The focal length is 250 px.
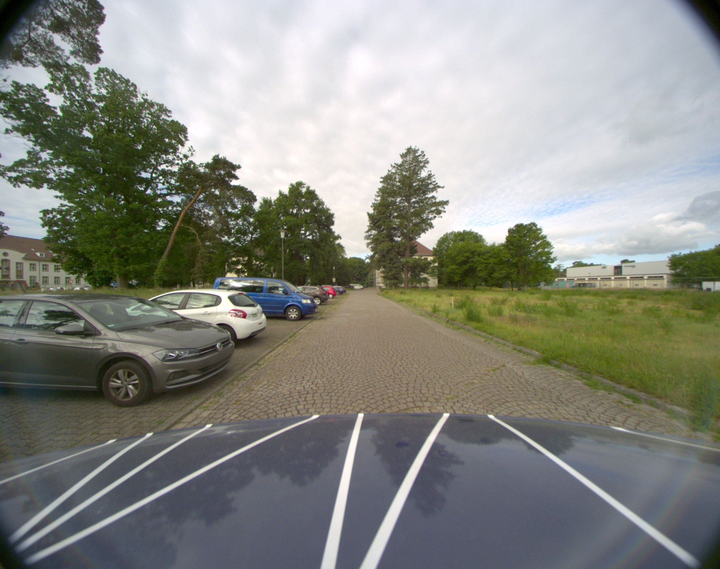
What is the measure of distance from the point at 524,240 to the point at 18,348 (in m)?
47.2

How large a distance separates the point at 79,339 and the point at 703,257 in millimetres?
133580

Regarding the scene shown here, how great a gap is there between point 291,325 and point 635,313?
56.6 feet

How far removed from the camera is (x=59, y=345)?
3.18 metres

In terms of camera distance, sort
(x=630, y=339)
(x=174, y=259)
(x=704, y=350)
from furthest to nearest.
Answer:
(x=174, y=259), (x=630, y=339), (x=704, y=350)

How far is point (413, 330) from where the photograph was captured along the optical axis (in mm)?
9303

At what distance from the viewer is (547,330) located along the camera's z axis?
8179mm

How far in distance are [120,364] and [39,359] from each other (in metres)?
1.07

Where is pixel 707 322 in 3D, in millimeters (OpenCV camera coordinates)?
(12593, 1268, 9190)

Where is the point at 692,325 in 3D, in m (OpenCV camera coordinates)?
(12.15, 1.39, 9.29)

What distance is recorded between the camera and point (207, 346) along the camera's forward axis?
13.4 ft

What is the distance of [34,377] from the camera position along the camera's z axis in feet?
10.5

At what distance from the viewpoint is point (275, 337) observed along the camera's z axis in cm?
856

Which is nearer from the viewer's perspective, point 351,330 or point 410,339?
point 410,339

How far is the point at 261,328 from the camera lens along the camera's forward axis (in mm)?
7121

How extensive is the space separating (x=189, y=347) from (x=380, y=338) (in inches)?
207

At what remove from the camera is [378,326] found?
33.5 feet

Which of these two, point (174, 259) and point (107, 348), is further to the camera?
point (174, 259)

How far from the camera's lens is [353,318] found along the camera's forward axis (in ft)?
41.7

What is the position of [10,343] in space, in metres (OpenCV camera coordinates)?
(-4.60, 0.74, 3.32)

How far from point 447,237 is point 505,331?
7248 centimetres

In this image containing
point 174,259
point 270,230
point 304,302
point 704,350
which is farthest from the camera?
point 270,230

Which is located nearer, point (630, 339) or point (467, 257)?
point (630, 339)
